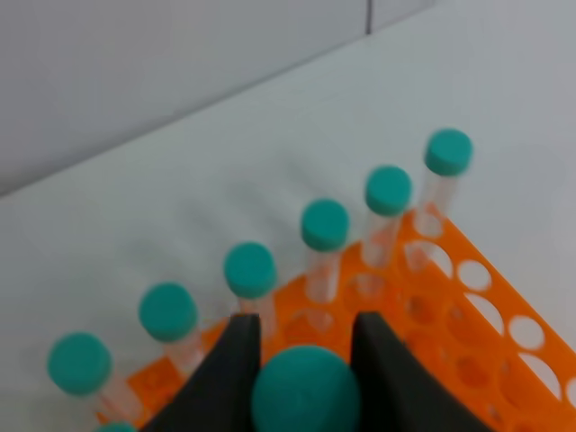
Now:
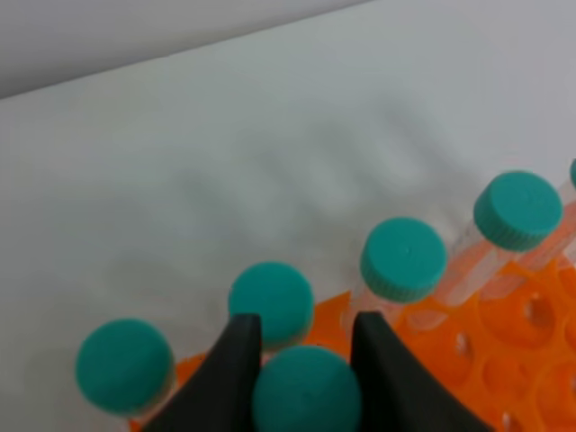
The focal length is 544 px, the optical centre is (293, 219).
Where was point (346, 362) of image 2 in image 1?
on the gripper
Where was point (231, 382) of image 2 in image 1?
on the gripper
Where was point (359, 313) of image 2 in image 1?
on the gripper
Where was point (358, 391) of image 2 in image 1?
on the gripper
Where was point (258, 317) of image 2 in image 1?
on the gripper
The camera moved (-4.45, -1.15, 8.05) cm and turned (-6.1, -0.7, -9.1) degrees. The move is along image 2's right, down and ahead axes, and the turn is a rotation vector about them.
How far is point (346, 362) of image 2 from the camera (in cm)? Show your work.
Match in image 1: it moves with the camera, so can't triangulate
Depth ≈ 10.8 cm
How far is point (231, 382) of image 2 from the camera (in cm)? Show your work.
Match in image 1: it moves with the camera, so can't triangulate
Depth ≈ 9.1 cm
